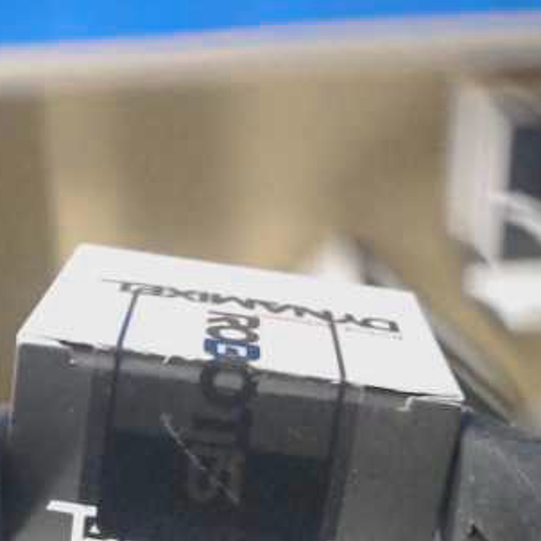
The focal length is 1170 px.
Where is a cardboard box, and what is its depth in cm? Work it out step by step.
Position in the image: (231, 432)
Endpoints: (10, 443), (439, 505)
Apparent size = sqrt((439 - 10)^2 + (505 - 443)^2) = 433 px
Real size ≈ 5.4 cm
Depth = focal length * real size / apparent size = 1170 * 5.4 / 433 = 14.6 cm
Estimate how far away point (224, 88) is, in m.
0.309
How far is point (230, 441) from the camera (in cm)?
14.3
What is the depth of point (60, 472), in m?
0.145
